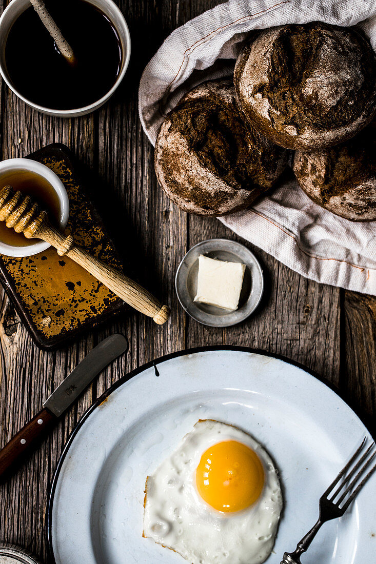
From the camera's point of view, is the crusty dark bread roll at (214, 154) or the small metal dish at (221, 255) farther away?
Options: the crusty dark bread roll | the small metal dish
the small metal dish
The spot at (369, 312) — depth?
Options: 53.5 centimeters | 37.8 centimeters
53.5 centimeters
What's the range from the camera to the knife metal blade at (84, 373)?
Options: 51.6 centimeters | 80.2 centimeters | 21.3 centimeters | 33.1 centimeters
51.6 centimeters
